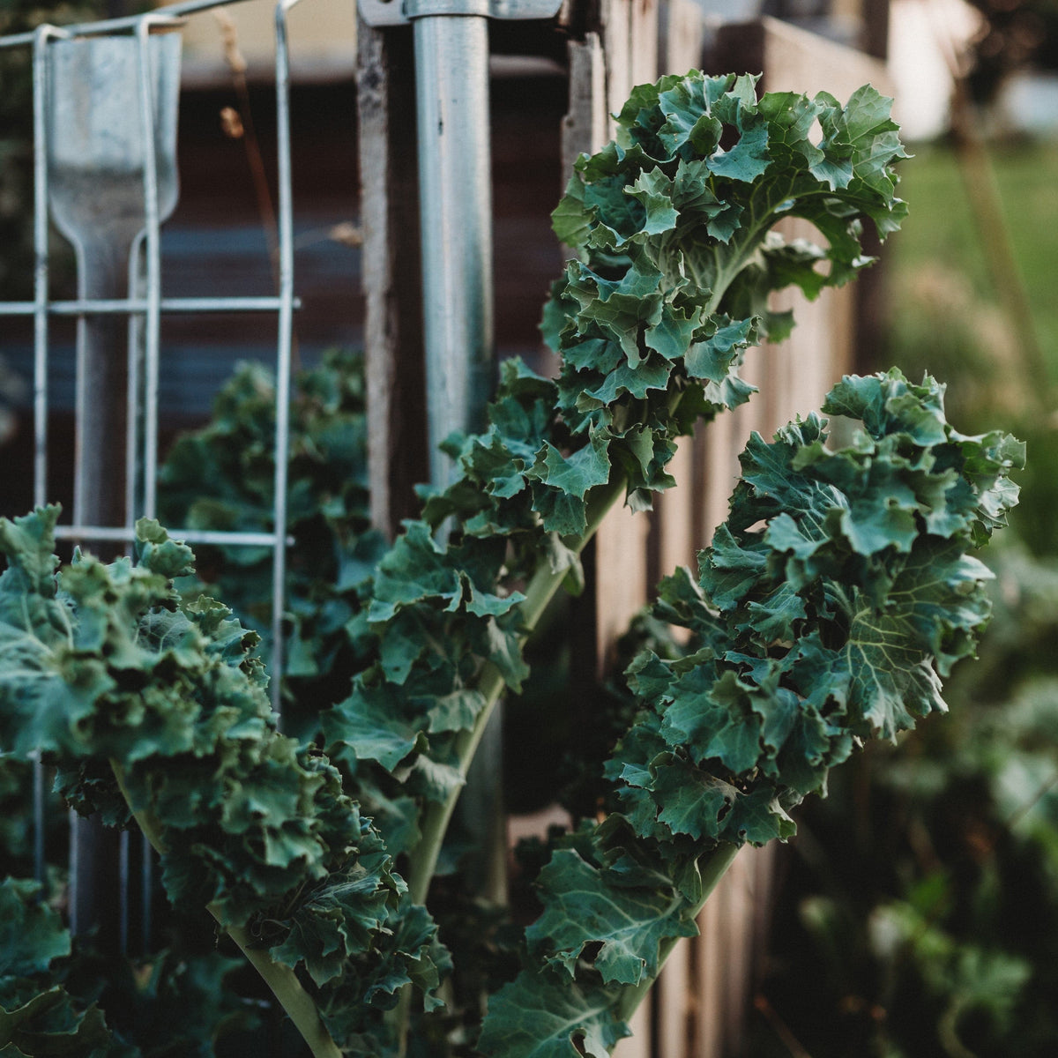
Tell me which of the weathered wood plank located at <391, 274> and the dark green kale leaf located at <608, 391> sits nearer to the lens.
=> the dark green kale leaf
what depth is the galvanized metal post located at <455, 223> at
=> 82cm
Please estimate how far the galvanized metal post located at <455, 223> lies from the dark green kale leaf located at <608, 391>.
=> 16cm
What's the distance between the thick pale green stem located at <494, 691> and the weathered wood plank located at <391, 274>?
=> 25cm
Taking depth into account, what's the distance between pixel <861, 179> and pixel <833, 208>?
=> 4cm
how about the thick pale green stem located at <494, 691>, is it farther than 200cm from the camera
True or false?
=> false
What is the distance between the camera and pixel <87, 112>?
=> 90cm
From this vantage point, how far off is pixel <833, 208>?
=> 76cm
